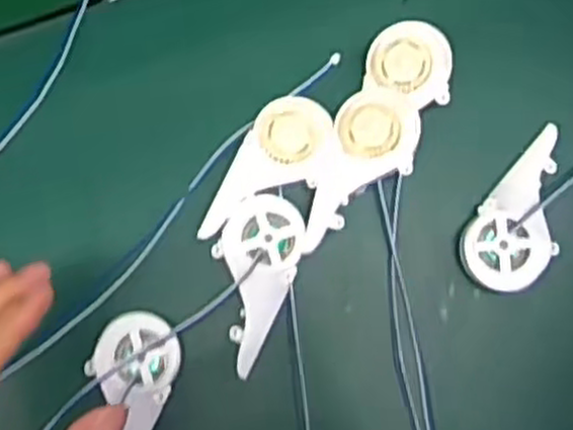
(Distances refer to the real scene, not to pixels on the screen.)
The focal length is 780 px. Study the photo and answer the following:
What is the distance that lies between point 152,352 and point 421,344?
14.4 cm

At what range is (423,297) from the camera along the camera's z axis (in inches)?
16.83

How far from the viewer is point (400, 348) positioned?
42.4 centimetres

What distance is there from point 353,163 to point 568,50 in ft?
0.47

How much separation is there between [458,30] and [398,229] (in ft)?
0.40

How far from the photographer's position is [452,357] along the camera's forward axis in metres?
0.43

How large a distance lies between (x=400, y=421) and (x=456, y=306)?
6.9cm

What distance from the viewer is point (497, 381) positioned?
42.7cm

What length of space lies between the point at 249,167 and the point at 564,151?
0.563 feet

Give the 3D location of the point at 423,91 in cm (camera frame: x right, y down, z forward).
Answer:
(7.3, -6.6, 42.0)

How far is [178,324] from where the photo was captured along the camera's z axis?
1.341 feet

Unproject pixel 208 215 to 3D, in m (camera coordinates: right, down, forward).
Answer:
(-0.042, 0.000, 0.409)

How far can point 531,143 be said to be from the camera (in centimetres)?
43.6

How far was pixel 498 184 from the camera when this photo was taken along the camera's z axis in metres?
0.43

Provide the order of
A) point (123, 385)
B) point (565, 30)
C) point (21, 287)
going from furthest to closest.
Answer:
1. point (565, 30)
2. point (123, 385)
3. point (21, 287)

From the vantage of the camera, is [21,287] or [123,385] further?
[123,385]

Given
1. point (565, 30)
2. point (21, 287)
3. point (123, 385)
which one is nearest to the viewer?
point (21, 287)

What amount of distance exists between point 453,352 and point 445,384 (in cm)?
1.8

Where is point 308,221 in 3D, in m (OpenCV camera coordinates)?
(0.011, 0.003, 0.414)

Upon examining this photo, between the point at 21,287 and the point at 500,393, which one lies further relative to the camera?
the point at 500,393

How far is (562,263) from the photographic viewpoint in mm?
426

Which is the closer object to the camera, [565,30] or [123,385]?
[123,385]

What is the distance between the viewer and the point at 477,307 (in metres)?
0.43
